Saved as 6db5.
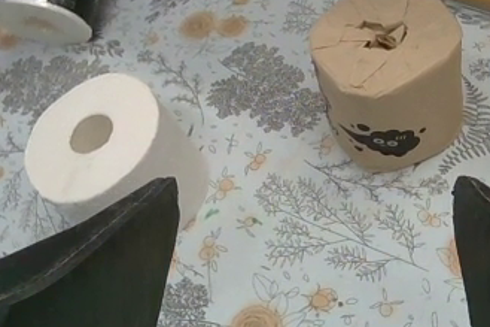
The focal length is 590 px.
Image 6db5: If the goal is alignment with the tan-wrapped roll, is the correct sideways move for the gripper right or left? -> right
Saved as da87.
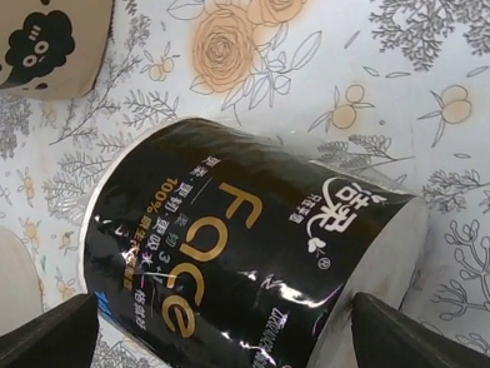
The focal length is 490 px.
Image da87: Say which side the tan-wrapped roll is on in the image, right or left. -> left
